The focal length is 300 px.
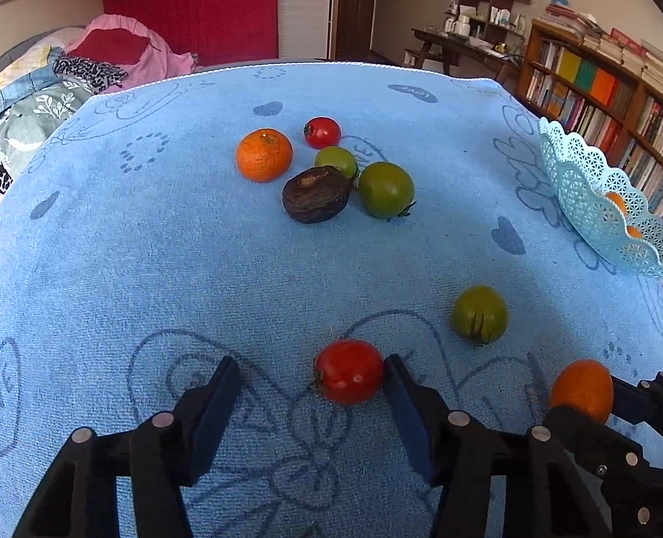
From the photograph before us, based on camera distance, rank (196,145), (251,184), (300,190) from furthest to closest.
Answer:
(196,145) > (251,184) > (300,190)

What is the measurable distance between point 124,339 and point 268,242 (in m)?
0.095

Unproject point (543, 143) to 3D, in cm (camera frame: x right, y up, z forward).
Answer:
(19.0, 11.4, 19.7)

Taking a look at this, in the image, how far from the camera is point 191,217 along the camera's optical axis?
0.169 metres

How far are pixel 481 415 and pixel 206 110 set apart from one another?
34.7cm

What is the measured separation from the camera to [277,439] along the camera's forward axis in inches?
4.14

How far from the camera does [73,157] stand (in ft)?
0.680

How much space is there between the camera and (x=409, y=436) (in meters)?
0.082

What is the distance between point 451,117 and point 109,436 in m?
0.404

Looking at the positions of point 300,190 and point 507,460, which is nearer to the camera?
point 507,460

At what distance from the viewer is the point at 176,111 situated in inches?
10.26

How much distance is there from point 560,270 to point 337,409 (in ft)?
0.641

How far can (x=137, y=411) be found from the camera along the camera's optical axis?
3.86 inches

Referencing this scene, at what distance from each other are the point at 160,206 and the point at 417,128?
0.253 meters

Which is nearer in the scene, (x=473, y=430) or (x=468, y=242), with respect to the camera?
(x=473, y=430)

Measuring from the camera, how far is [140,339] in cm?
11.8

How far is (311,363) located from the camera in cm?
12.7

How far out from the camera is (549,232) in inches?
8.02

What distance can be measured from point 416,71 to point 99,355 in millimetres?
613

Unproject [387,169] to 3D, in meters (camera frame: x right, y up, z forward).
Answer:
(0.035, 0.060, 0.171)

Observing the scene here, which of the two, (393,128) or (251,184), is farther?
(393,128)

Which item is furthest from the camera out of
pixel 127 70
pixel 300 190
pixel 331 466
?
pixel 127 70

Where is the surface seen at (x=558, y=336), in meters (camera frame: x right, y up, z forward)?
(0.148, -0.041, 0.147)
